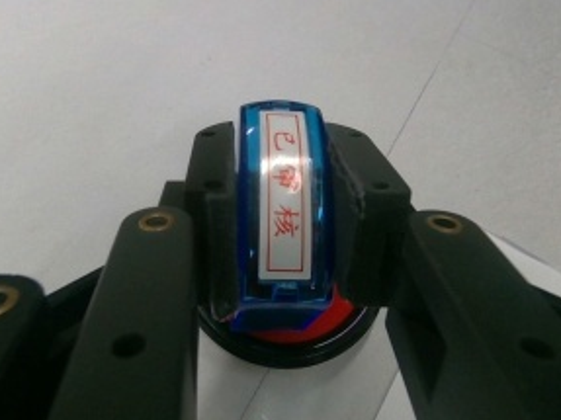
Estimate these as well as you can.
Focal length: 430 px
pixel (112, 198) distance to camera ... 15 cm
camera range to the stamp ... 10 cm
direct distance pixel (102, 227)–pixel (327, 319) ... 8 cm
